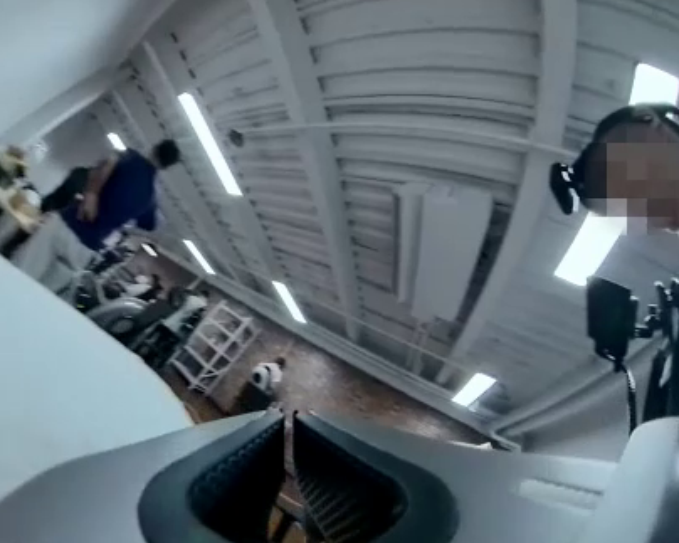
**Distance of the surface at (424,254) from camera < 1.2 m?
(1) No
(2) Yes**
1

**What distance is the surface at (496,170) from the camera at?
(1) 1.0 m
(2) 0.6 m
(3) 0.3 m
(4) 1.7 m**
4

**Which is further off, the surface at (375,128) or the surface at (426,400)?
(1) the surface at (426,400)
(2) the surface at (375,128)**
1

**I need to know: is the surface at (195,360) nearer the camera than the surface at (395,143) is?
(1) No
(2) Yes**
1

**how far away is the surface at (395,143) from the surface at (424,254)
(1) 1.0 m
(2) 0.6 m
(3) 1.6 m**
1

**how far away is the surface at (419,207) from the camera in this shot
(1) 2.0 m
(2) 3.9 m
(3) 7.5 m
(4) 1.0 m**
1

